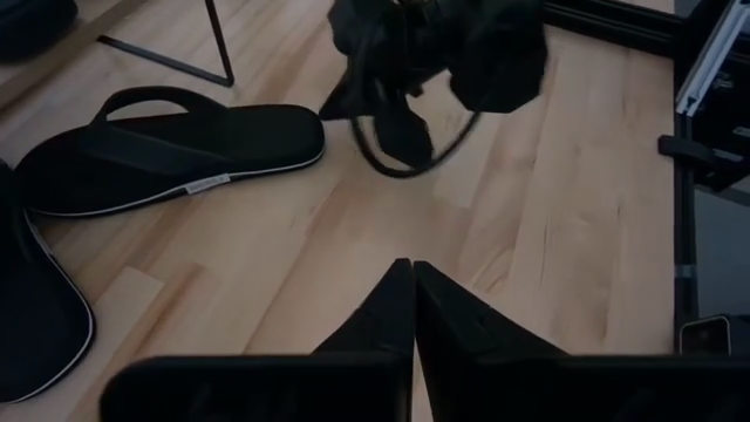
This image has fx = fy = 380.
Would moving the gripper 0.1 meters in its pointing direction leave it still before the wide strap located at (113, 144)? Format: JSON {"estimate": true}
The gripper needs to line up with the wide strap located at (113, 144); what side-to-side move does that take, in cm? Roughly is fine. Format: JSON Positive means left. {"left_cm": 26}
